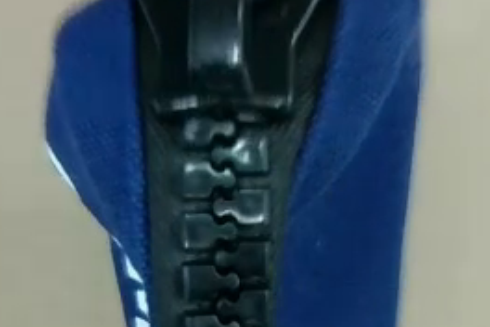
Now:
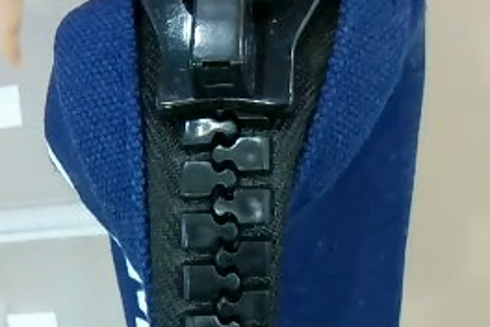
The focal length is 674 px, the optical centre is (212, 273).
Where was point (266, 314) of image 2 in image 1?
on the gripper
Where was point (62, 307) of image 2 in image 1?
out of view
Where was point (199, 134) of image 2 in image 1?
moved
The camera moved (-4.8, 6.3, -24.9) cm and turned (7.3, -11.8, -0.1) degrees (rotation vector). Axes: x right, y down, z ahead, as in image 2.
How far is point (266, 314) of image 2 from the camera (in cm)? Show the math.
Match in image 1: it moves with the camera, so can't triangulate
Depth ≈ 9.4 cm
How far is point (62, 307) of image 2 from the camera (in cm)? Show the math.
Match in image 1: out of view, so can't triangulate
Depth ≈ 59.9 cm
